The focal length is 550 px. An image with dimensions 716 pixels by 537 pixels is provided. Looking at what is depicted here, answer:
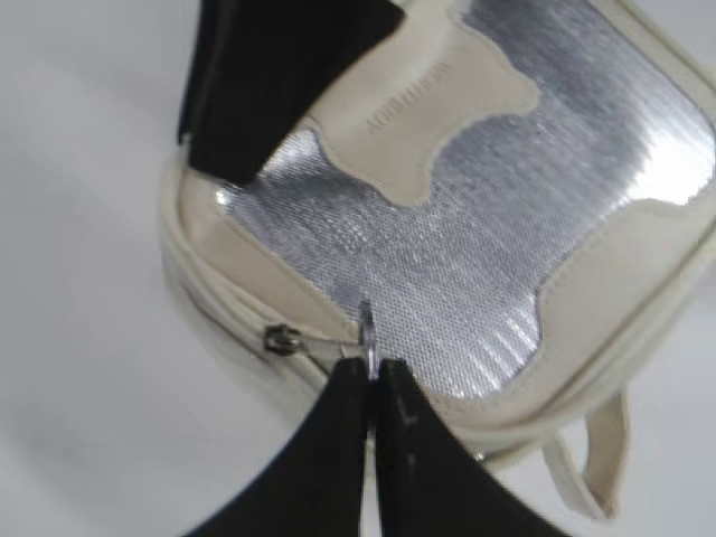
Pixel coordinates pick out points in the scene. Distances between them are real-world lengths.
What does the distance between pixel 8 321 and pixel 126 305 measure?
58mm

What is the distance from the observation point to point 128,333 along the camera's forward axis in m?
0.29

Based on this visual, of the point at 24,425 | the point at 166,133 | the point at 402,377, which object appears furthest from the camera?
the point at 166,133

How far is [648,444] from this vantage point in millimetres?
297

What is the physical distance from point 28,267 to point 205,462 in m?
0.14

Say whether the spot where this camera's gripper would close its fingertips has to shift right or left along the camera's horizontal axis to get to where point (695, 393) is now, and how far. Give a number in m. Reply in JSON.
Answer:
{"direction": "right", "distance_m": 0.186}

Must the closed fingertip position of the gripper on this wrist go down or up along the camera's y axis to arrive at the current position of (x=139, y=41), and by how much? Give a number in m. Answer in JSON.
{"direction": "up", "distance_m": 0.172}

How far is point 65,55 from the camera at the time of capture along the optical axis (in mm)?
352

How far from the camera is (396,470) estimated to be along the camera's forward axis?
0.258ft

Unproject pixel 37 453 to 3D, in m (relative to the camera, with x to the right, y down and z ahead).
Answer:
(-0.151, 0.096, 0.261)

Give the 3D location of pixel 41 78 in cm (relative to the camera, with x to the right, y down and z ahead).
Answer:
(-19.5, -10.6, 34.3)

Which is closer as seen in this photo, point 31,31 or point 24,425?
point 24,425

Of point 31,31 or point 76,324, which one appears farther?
point 31,31

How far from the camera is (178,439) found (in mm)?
269

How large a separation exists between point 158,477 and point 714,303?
32.5cm

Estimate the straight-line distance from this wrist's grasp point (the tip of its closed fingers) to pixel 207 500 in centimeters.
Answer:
17.8

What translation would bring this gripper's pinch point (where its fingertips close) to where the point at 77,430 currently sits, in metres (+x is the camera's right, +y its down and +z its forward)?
(-0.137, 0.051, 0.147)

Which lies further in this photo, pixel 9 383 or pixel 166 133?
pixel 166 133

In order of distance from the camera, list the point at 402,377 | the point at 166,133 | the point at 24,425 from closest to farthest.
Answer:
the point at 402,377 → the point at 24,425 → the point at 166,133

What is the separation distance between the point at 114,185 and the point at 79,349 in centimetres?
9.6

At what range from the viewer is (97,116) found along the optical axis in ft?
1.10

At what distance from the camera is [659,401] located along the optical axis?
0.31 m

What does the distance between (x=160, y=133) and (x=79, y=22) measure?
0.334 ft

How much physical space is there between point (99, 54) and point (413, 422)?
35.3 centimetres

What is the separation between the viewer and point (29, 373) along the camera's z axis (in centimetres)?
27.5

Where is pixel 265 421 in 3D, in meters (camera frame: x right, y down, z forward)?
(-0.046, 0.085, 0.275)

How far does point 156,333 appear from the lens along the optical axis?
0.29 metres
